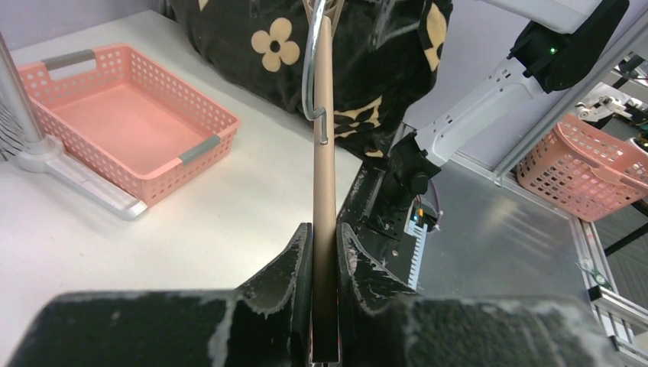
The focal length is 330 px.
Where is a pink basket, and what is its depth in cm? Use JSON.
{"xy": [138, 125], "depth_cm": 60.4}
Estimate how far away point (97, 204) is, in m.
0.48
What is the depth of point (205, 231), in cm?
51.0
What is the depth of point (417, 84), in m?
0.67
